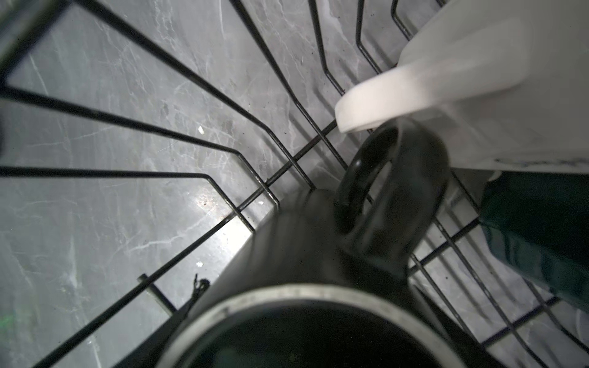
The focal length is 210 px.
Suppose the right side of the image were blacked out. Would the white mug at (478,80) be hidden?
yes
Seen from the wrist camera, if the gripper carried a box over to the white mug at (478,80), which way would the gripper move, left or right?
right
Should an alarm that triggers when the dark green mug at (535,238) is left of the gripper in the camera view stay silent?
yes
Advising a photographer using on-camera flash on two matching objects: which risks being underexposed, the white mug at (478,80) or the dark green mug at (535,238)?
the dark green mug
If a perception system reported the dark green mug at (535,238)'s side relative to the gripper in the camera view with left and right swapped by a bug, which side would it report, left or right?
left
